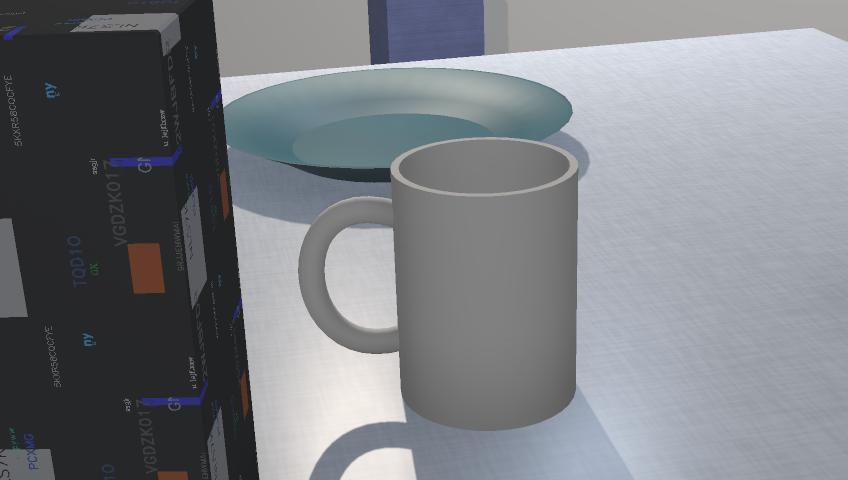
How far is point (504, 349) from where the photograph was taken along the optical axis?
1.473 feet

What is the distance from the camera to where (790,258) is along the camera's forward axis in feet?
1.972

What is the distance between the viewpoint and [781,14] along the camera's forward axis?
119.10 inches

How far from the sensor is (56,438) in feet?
1.136

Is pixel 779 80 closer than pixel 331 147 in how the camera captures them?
No

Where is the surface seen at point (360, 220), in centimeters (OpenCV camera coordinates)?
(-2.3, -0.7, 46.1)

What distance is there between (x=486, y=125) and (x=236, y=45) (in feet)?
10.044

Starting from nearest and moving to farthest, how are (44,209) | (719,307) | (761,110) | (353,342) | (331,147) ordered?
(44,209) → (353,342) → (719,307) → (331,147) → (761,110)

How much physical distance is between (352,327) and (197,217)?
0.485 ft

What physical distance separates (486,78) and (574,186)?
16.44 inches

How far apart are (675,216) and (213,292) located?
35.7 cm

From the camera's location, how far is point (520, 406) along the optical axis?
0.459 m

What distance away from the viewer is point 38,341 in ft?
1.100

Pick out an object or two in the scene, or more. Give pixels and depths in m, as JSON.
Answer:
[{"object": "plate", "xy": [386, 117], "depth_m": 0.837}]

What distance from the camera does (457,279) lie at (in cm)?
44.0

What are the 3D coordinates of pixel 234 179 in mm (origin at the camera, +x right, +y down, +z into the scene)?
(-112, -36, 741)

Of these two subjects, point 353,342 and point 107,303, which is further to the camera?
point 353,342

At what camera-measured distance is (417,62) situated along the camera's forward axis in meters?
0.995
